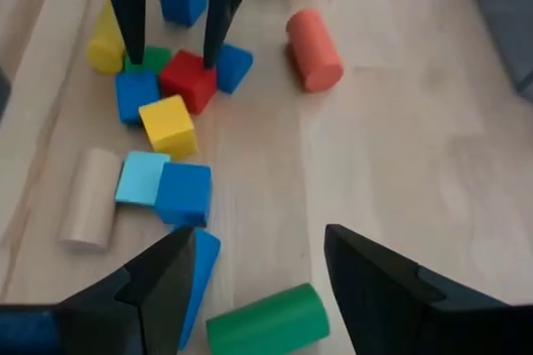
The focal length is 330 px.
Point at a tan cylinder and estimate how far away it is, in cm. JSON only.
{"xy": [89, 218], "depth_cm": 19.0}
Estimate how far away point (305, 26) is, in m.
0.252
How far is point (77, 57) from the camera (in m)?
0.278
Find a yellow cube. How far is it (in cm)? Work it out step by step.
Pixel: (167, 121)
Edge pixels: (149, 137), (191, 121)
Apparent size = √((191 − 149)² + (137 − 121)²) = 45 px
Physical size ≈ 2.9 cm
Distance from the camera = focal length × physical size ÷ apparent size = 330 × 2.9 ÷ 45 = 21.3 cm
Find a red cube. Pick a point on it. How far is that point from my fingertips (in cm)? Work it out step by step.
Where the fingertips would meet: at (261, 238), depth ≈ 10.9 cm
Red cube: at (187, 81), depth ≈ 23.0 cm
Ahead = object depth − fingertip depth = 23.0 − 10.9 = 12.1 cm
Right of the fingertips ≈ -4.0 cm
Down from the fingertips ≈ -9.0 cm
Total distance = √(ahead² + right² + down²) = √(12.1² + (-4.0)² + (-9.0)²) = 15.6 cm
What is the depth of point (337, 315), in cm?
19.0
